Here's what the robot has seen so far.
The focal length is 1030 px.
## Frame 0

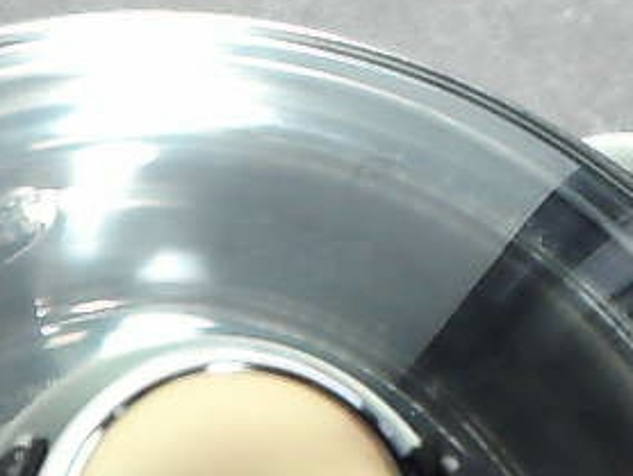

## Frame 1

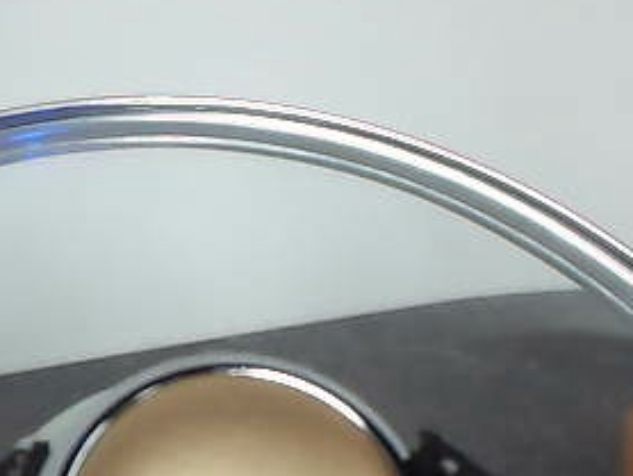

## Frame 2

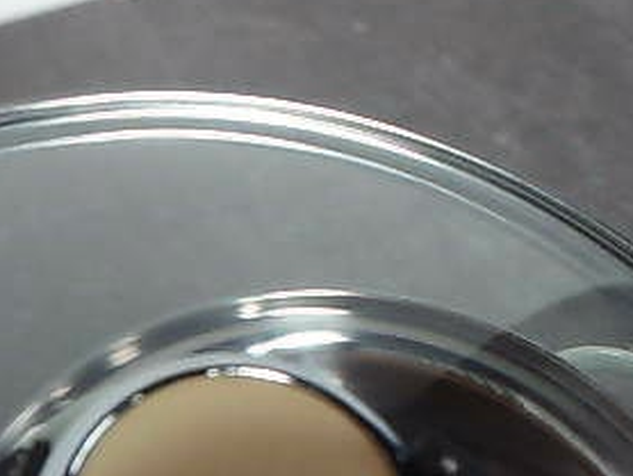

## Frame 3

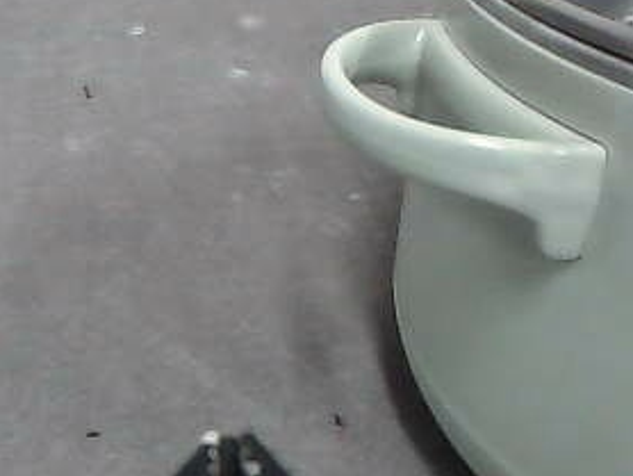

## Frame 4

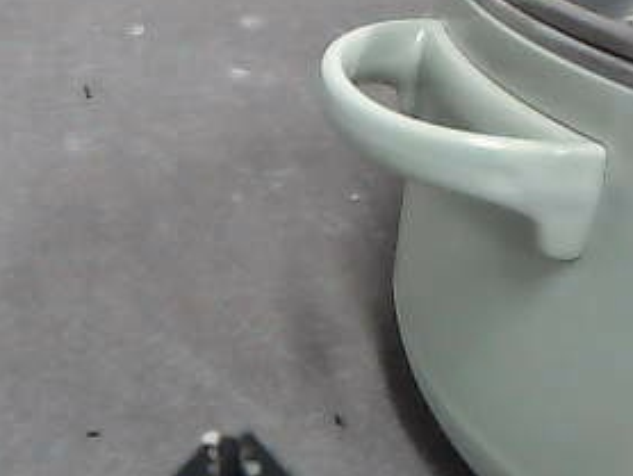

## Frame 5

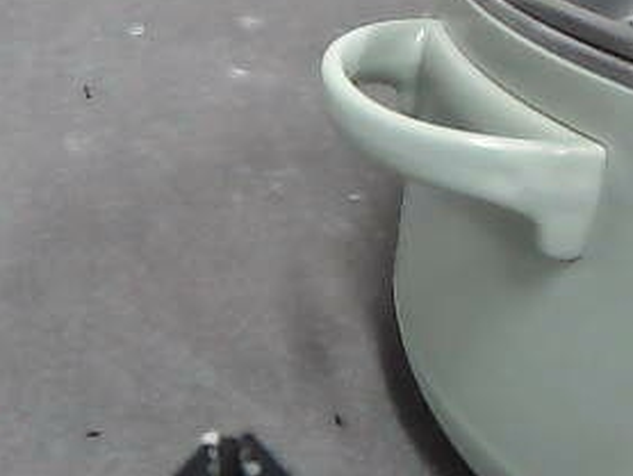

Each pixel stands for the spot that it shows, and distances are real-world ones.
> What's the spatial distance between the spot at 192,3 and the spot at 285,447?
0.372 metres.
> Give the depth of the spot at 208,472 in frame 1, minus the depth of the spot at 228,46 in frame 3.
-0.448 metres.
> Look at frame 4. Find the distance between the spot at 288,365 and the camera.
0.328 metres.
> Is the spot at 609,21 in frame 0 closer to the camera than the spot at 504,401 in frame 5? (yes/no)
No.
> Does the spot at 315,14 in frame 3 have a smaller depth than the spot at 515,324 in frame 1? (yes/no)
Yes.
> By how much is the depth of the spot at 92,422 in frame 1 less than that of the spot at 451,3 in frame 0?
0.312 metres.
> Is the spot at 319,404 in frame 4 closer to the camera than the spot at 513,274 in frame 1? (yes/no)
Yes.
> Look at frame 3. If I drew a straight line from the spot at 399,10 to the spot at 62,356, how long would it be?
0.342 metres.
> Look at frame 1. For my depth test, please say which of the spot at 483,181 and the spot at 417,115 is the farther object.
The spot at 417,115.
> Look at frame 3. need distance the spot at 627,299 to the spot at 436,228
0.065 metres.
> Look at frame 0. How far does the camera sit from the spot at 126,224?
0.222 metres.
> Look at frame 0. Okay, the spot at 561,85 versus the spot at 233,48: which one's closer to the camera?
The spot at 233,48.
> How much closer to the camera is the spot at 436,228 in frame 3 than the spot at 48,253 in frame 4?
0.120 metres.
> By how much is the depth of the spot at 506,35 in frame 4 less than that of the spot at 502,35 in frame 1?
0.704 metres.
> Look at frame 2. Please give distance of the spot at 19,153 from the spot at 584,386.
0.116 metres.
